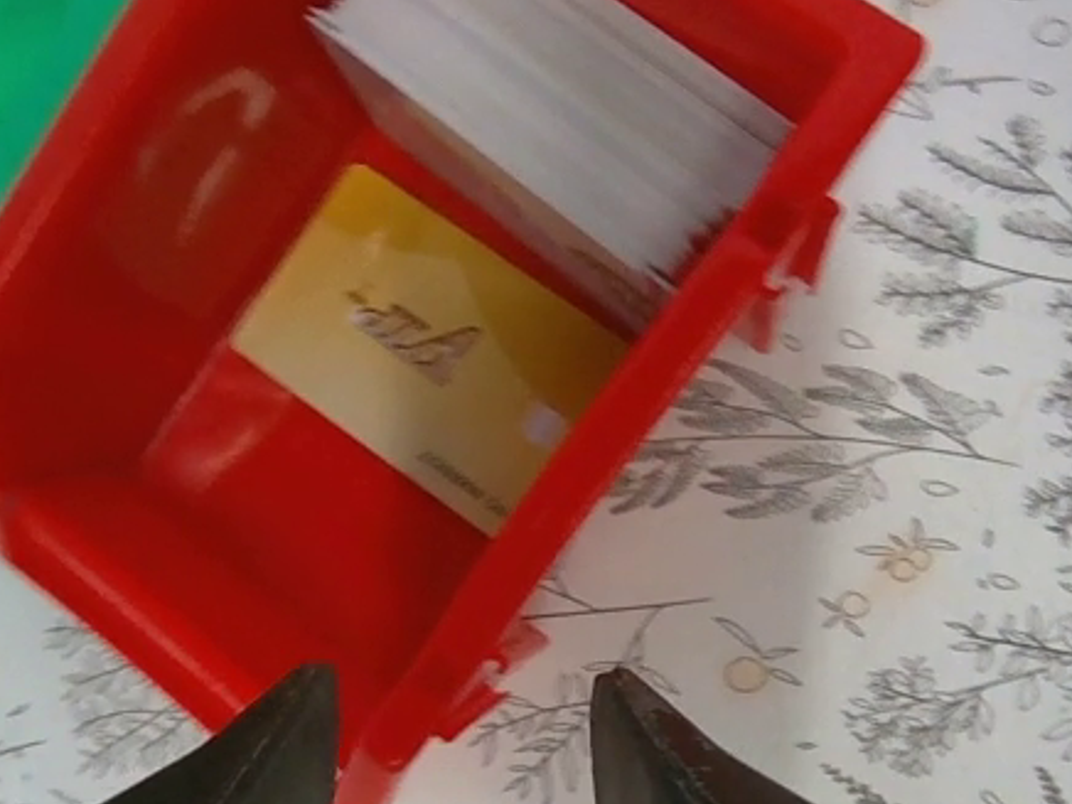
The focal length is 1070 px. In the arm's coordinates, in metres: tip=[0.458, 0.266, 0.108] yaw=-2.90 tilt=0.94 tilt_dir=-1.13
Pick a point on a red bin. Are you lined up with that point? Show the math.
Red bin: at (252, 556)
Where the gripper would land if lowered straight down: (504, 680)
Gap right in the image ≈ -0.080 m
Gap up in the image ≈ 0.024 m
Image right, in the arm's axes = (cos(yaw), sin(yaw)) = (cos(-2.90), sin(-2.90)) = (-0.971, -0.239)
Image up, in the arm's axes = (-sin(yaw), cos(yaw)) = (0.239, -0.971)
Move = gap right * image right + gap up * image up = -0.080 * (-0.971, -0.239) + 0.024 * (0.239, -0.971) = (0.083, -0.004) m
Goal = tip + move = (0.458, 0.266) + (0.083, -0.004) = (0.541, 0.262) m
Length of the move = sqrt(0.083^2 + (-0.004)^2) = 0.083 m
Lined up (within 0.02 m)? 0.083 >= 0.02, so no
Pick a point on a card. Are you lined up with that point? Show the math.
Card: at (446, 360)
Where the gripper would land if lowered straight down: (504, 680)
Gap right in the image ≈ -0.030 m
Gap up in the image ≈ 0.069 m
Image right, in the arm's axes = (cos(yaw), sin(yaw)) = (cos(-2.90), sin(-2.90)) = (-0.971, -0.239)
Image up, in the arm's axes = (-sin(yaw), cos(yaw)) = (0.239, -0.971)
Move = gap right * image right + gap up * image up = -0.030 * (-0.971, -0.239) + 0.069 * (0.239, -0.971) = (0.046, -0.060) m
Goal = tip + move = (0.458, 0.266) + (0.046, -0.060) = (0.504, 0.206) m
Length of the move = sqrt(0.046^2 + (-0.060)^2) = 0.076 m
Lined up (within 0.02 m)? 0.076 >= 0.02, so no
